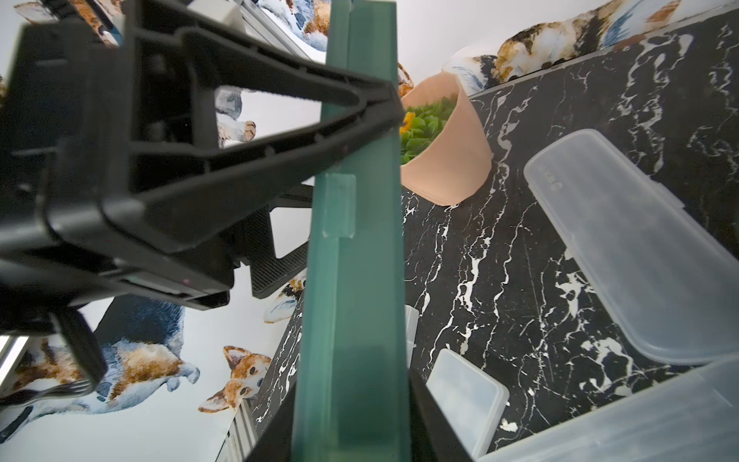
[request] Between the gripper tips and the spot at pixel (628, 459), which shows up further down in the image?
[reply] the spot at pixel (628, 459)
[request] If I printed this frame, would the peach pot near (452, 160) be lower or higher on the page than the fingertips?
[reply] higher
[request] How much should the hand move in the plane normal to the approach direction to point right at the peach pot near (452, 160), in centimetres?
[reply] right 10.7, up 2.5
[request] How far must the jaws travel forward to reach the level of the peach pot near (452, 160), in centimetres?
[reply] 24.1
